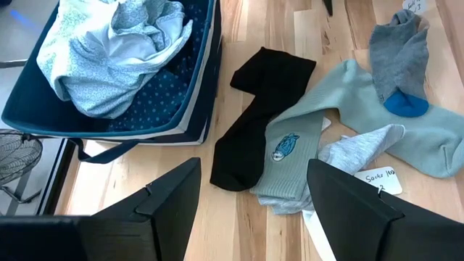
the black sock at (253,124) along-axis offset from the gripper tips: 0.23 m.
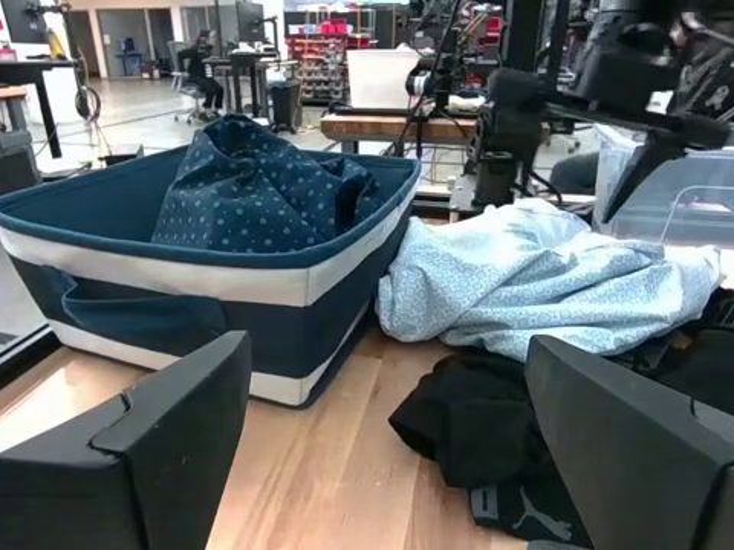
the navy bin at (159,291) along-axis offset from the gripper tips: 0.19 m.
